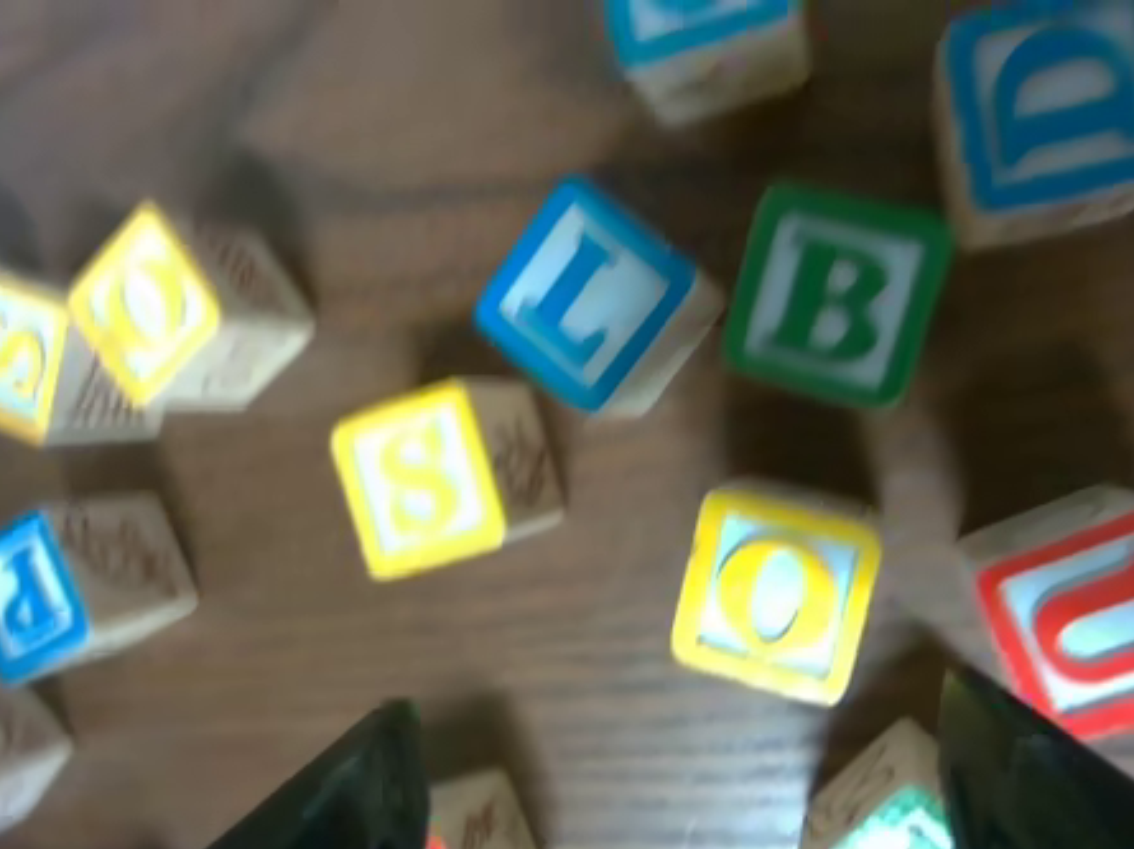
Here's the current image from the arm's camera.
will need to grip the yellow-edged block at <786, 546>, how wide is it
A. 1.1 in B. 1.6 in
A
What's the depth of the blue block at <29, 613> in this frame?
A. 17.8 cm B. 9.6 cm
A
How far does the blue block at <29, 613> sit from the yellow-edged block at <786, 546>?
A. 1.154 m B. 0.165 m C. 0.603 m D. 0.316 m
B
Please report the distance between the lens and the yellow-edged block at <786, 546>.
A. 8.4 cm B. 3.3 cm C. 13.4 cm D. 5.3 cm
C
